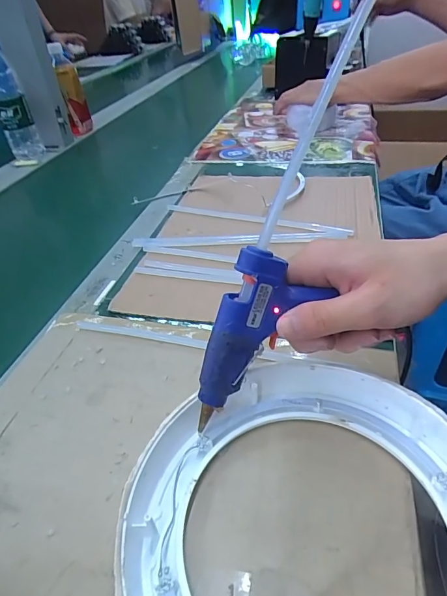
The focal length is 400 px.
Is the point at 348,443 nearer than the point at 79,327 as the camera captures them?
Yes

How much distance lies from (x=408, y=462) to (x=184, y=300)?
25.5 cm

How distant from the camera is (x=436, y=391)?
3.300 ft

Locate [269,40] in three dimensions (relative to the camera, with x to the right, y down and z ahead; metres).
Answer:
(0.252, -1.409, 2.209)

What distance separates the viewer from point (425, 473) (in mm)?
258

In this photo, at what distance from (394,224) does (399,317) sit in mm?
637

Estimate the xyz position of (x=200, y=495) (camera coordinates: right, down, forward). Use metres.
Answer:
(-0.016, 0.133, 0.271)

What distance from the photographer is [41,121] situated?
2.786ft

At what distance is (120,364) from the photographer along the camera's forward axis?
1.191ft

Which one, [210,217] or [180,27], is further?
[180,27]

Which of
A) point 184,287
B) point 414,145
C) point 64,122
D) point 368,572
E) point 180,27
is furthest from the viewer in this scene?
point 180,27

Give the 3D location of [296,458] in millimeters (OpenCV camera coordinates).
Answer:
(51, 112, 282)

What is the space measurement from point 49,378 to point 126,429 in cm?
9.6

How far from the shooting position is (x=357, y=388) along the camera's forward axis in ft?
0.987

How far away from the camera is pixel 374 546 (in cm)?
23.6

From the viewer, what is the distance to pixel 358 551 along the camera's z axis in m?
0.234

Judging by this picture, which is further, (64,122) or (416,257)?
(64,122)

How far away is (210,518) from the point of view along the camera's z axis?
25.7 cm

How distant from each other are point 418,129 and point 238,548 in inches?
49.78

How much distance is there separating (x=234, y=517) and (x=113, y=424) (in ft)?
0.382

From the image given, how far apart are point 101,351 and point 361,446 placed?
9.34 inches

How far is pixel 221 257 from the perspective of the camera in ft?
1.574

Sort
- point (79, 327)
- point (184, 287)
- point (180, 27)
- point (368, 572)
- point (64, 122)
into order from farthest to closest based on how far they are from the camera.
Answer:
point (180, 27), point (64, 122), point (184, 287), point (79, 327), point (368, 572)
